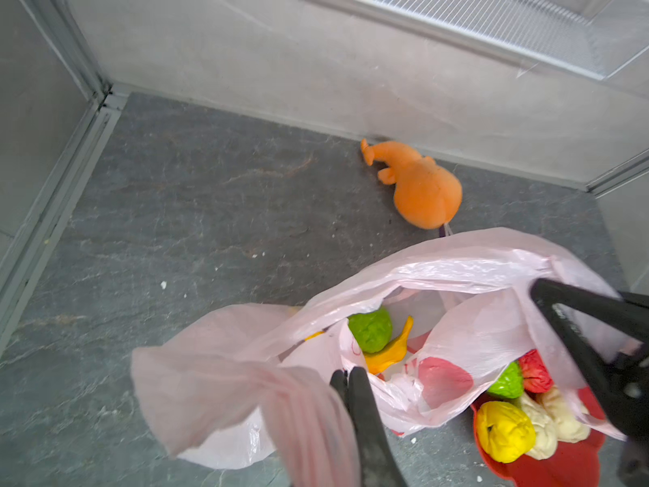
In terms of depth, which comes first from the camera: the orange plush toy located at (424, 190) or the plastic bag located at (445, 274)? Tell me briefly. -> That would be the plastic bag.
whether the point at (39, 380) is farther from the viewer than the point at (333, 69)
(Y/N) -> N
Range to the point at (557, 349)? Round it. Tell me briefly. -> Looks like 16 cm.
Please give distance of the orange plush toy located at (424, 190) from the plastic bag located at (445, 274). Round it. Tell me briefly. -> My estimate is 33 cm.
